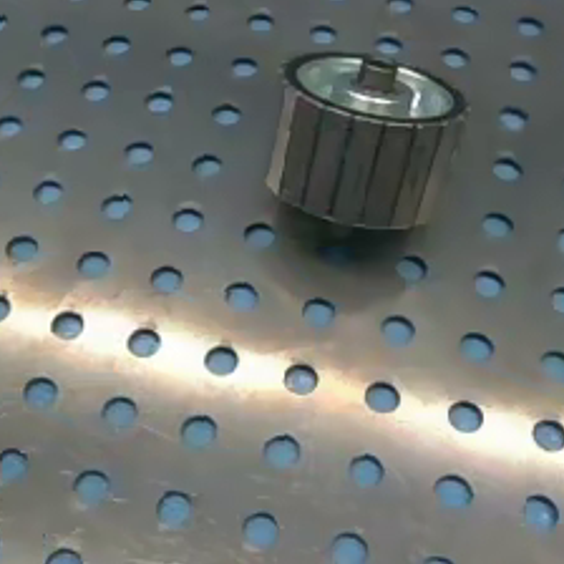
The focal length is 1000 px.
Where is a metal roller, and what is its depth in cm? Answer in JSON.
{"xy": [368, 127], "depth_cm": 19.9}
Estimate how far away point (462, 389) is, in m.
0.21
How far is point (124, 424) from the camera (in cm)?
20.8
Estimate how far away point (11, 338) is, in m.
0.22
